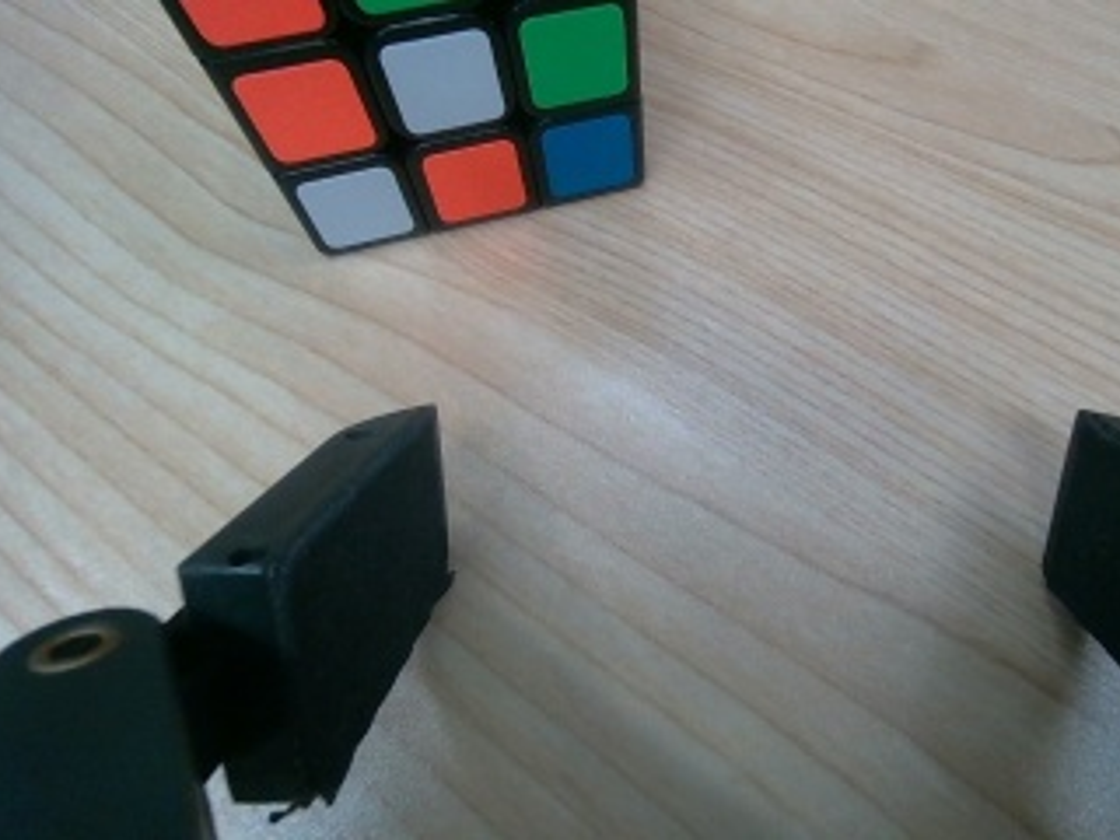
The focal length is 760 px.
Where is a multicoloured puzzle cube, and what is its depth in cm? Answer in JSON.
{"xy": [439, 113], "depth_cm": 10.7}
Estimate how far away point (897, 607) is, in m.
0.098
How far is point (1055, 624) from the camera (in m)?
0.097
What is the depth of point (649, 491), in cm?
10.6
